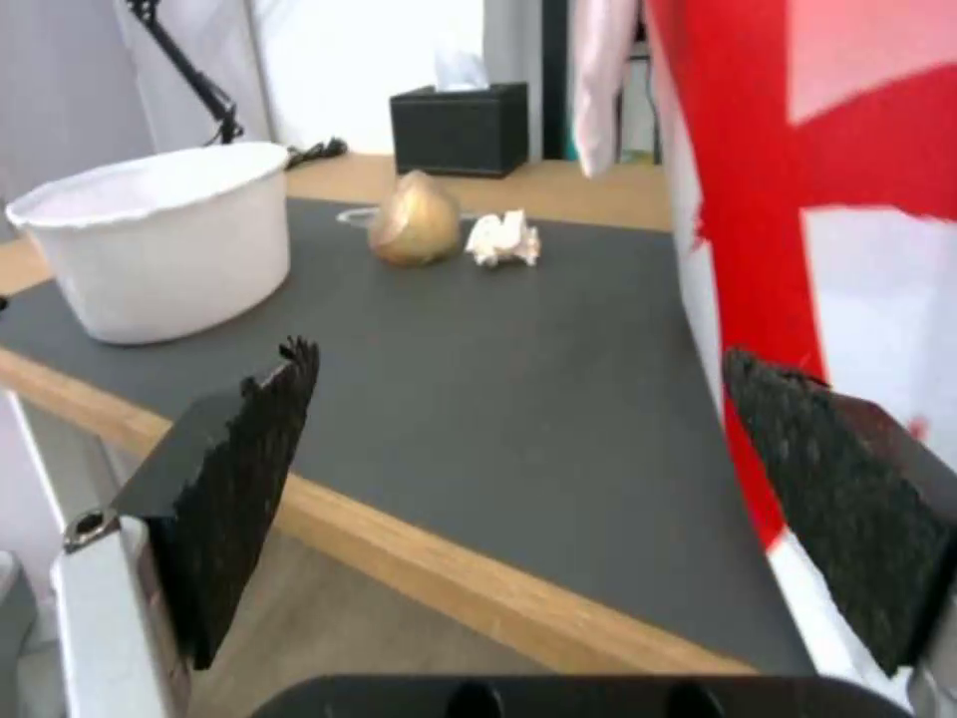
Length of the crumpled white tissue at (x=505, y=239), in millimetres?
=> 71 millimetres
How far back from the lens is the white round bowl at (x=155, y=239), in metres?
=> 0.376 metres
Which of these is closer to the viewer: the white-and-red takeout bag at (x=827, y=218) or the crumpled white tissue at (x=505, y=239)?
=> The white-and-red takeout bag
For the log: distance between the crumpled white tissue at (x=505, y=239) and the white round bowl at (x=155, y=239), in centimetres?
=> 29.6 centimetres
